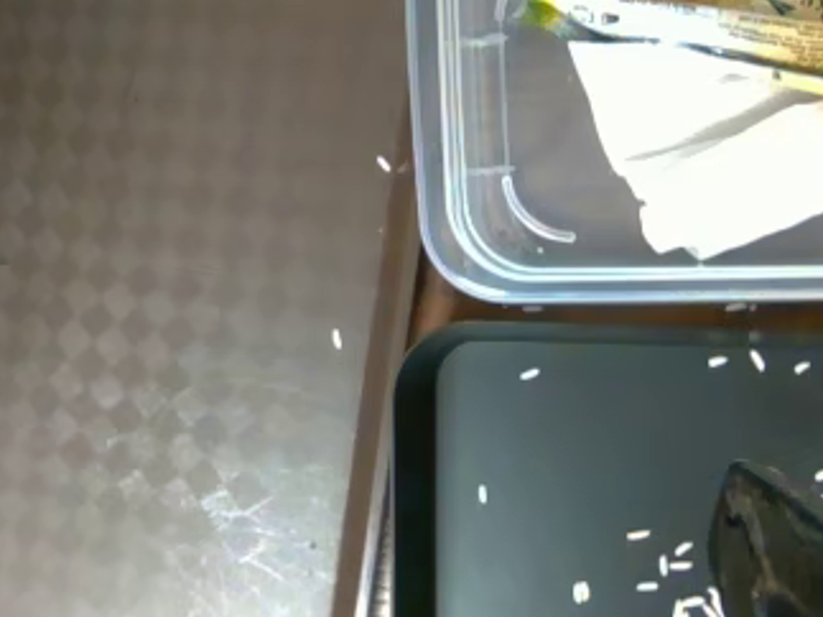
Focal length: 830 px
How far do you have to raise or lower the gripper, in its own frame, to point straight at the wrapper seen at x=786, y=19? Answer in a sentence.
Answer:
The TCP, moving up or down in gripper coordinates to center on the wrapper seen at x=786, y=19, needs to go 1.1 inches up.
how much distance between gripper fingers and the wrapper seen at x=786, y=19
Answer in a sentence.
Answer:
Distance from the claw tips to the wrapper seen at x=786, y=19 is estimated at 8.9 inches.
